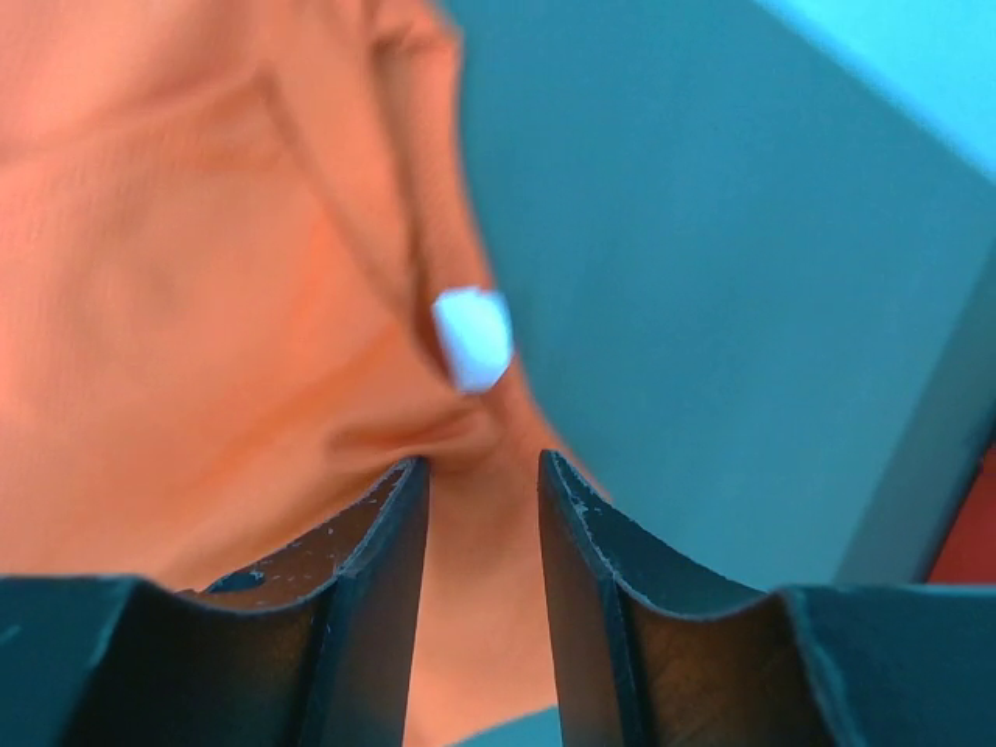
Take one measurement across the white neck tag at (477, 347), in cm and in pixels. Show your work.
Real size ≈ 2.8 cm
Edges: (465, 287), (486, 391)
Apparent size = √((486 - 465)² + (391 - 287)²) = 106 px
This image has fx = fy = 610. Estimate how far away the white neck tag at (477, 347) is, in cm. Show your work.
Depth = focal length · real size / apparent size = 610 · 2.8 / 106 = 16.1 cm
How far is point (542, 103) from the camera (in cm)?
17.3
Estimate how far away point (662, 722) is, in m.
0.056
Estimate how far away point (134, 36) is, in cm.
13.7
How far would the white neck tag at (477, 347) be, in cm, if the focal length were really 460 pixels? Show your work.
Depth = focal length · real size / apparent size = 460 · 2.8 / 106 = 12.2 cm
